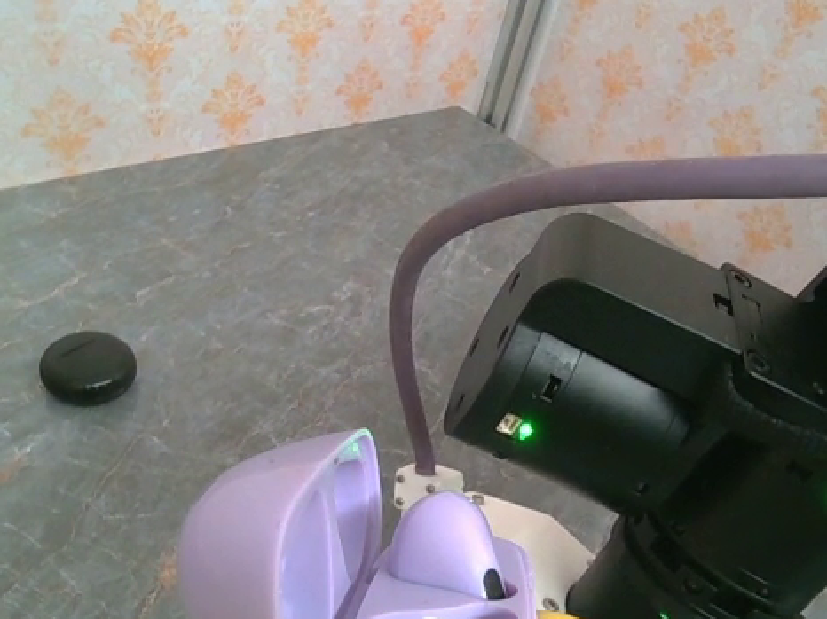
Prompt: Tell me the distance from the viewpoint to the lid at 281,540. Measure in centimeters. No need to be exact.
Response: 6cm.

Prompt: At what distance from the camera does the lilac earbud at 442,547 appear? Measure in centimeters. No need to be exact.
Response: 8cm.

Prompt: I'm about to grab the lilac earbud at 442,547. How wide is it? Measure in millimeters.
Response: 12mm.

